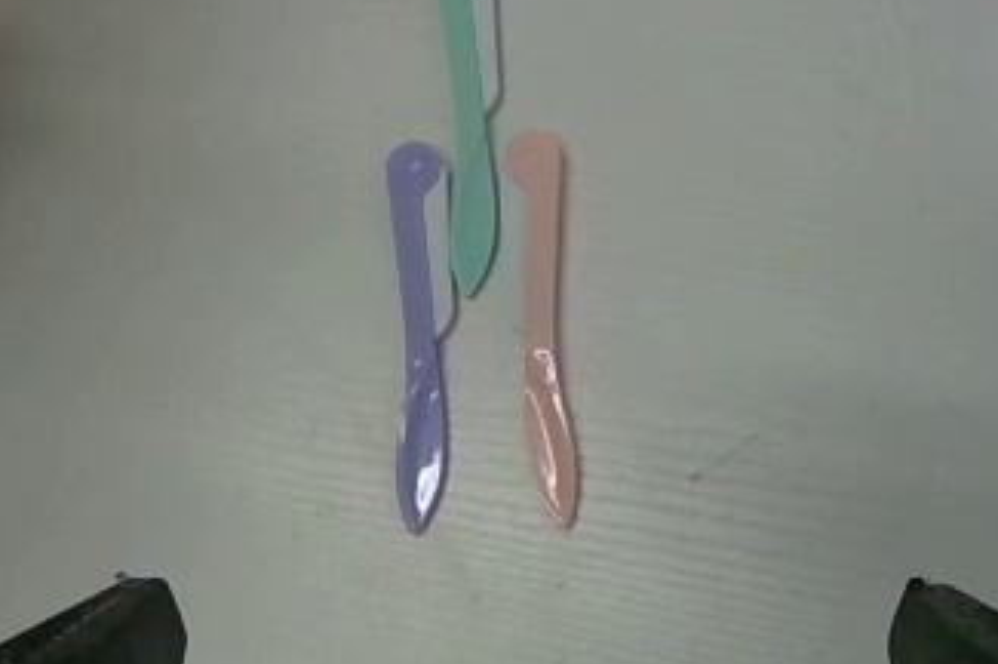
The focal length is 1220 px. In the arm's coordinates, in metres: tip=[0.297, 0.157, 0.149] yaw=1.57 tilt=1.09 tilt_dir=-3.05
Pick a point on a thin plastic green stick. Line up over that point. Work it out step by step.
Thin plastic green stick: at (471, 75)
Where the gripper would land: (643, 659)
Gap right in the image ≈ -0.042 m
Gap up in the image ≈ 0.158 m
Image right, in the arm's axes = (cos(yaw), sin(yaw)) = (cos(1.57), sin(1.57)) = (0.001, 1.000)
Image up, in the arm's axes = (-sin(yaw), cos(yaw)) = (-1.000, 0.001)
Move = gap right × image right + gap up × image up = -0.042 × (0.001, 1.000) + 0.158 × (-1.000, 0.001) = (-0.158, -0.042) m
New position = tip + move = (0.297, 0.157) + (-0.158, -0.042) = (0.139, 0.115) m
Length of the move = √((-0.158)² + (-0.042)²) = 0.163 m
Already lined up (within 0.02 m)? 0.163 ≥ 0.02, so no
